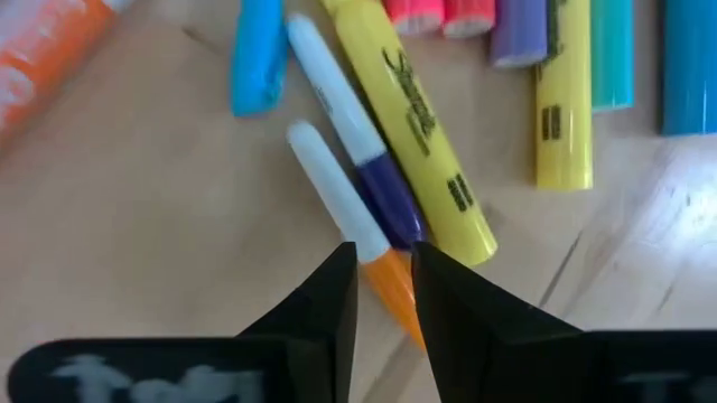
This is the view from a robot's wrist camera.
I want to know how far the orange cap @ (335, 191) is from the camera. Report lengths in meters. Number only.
0.120
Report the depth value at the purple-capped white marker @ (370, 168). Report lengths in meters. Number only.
0.121
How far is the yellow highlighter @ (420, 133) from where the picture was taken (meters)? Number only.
0.120
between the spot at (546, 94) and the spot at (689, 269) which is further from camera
spot at (689, 269)
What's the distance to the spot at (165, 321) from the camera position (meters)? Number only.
0.121
